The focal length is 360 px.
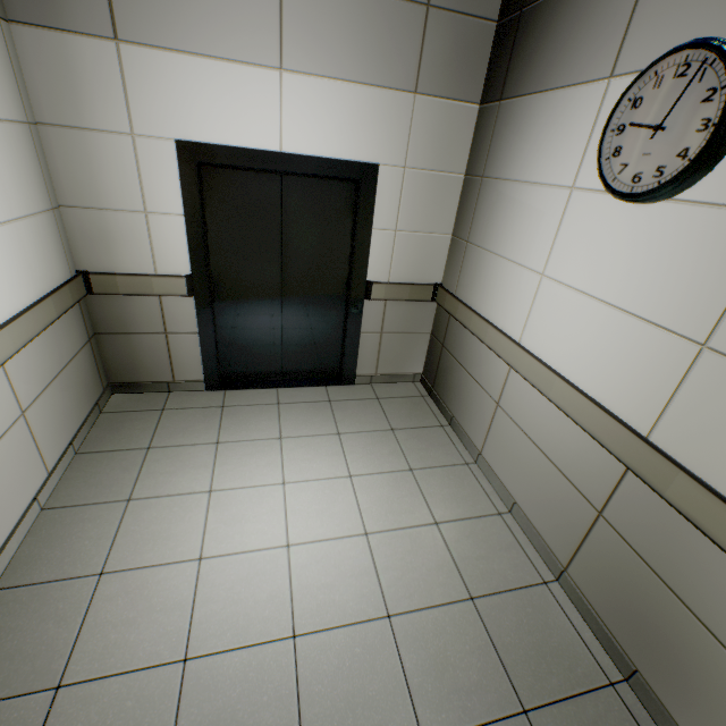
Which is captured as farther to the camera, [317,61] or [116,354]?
[116,354]

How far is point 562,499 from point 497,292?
1.48 meters

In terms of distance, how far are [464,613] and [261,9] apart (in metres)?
3.88

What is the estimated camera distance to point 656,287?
163 cm

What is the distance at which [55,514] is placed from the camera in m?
2.26

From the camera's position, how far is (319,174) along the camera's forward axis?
286cm

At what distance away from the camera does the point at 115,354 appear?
3201 millimetres

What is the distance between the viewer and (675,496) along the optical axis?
5.01 feet

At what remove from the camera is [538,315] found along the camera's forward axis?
2342 mm

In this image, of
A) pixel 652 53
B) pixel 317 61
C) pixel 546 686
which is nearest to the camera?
pixel 652 53

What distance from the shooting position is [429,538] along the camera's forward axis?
2.39 meters

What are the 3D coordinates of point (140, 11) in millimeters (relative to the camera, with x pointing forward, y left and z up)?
(2223, 1365, 2150)

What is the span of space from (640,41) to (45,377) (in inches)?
149

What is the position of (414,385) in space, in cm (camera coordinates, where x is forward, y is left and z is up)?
(407, -58, -25)

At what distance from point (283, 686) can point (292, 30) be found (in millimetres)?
3779

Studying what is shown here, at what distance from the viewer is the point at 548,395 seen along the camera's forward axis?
2203 millimetres

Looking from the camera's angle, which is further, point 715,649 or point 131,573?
point 131,573

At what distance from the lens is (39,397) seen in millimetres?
2309

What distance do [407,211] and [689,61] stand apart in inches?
78.0

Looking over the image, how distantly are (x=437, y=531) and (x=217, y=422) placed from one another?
2.01 m

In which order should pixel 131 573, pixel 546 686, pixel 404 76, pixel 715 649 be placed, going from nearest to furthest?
pixel 715 649 → pixel 546 686 → pixel 131 573 → pixel 404 76

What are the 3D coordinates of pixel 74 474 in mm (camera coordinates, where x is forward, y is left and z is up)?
(2535, 2016, -780)

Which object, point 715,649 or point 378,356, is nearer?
point 715,649
